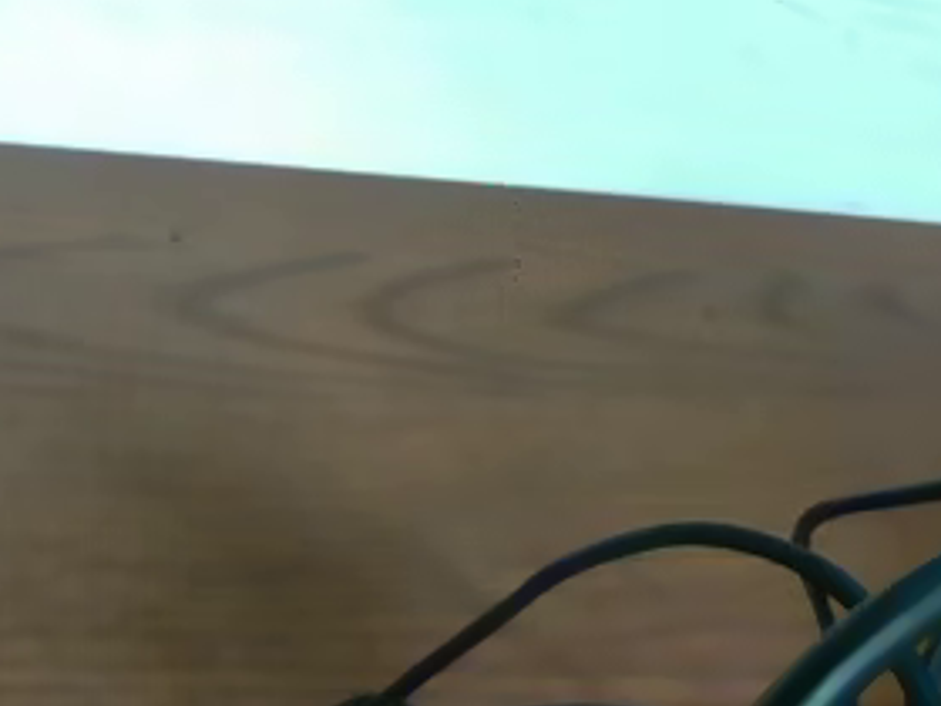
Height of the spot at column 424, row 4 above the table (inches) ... 4.2
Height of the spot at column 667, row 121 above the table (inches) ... 2.3
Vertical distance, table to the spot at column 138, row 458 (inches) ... 0.0
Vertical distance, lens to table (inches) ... 16.4
